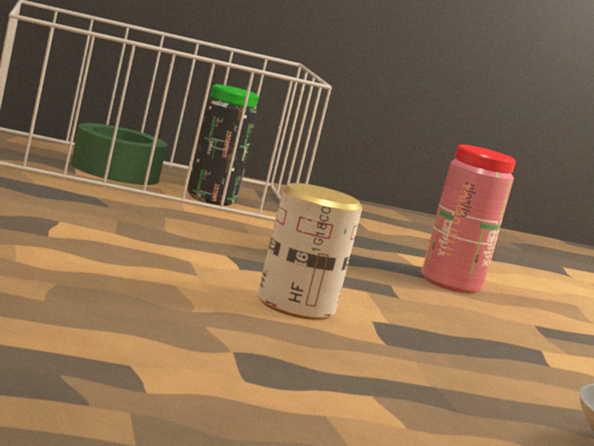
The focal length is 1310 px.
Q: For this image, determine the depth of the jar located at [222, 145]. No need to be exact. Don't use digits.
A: one hundred fifty-six centimetres
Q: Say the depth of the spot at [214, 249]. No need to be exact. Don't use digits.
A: one hundred thirty-six centimetres
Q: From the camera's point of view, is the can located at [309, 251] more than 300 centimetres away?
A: no
